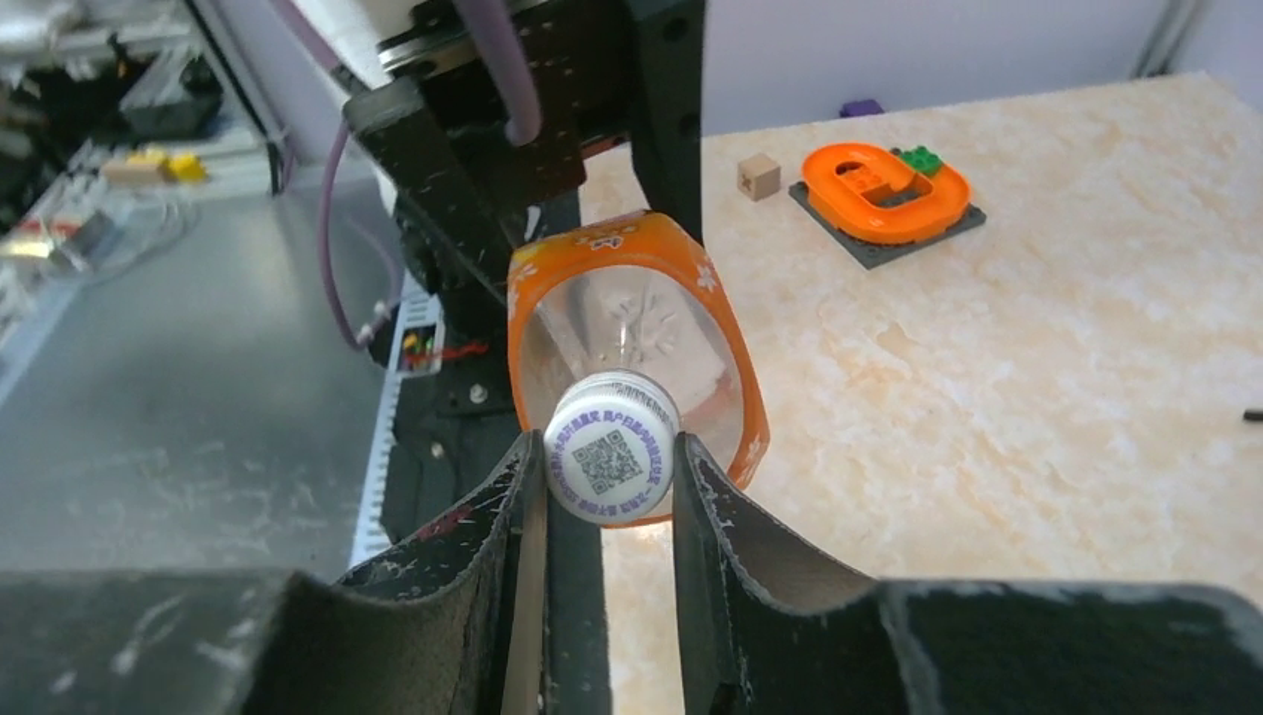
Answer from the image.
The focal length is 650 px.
1. From the gripper camera's point of view, where exactly is the bottle? Please answer with x, y, z in centimetres using the axes x right, y down, z forward.
(-1.4, -1.0, 18.3)
